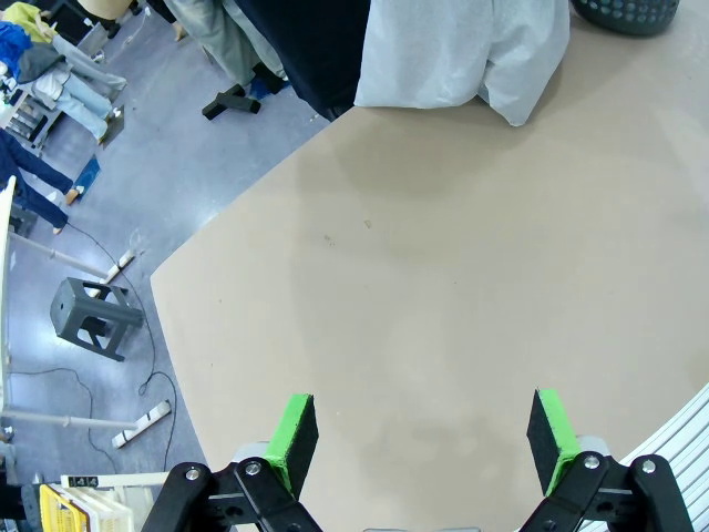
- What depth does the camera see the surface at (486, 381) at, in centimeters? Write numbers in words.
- Forty centimetres
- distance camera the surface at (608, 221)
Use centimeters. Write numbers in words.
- Thirty-nine centimetres
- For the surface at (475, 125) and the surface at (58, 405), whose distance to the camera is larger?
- The surface at (58, 405)
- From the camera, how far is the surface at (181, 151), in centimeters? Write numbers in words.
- Two hundred seventeen centimetres
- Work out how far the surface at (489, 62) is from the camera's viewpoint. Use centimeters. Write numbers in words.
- Forty-one centimetres
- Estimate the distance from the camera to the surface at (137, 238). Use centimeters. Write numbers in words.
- Two hundred ten centimetres
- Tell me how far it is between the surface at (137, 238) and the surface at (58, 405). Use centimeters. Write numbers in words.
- One hundred thirty-three centimetres
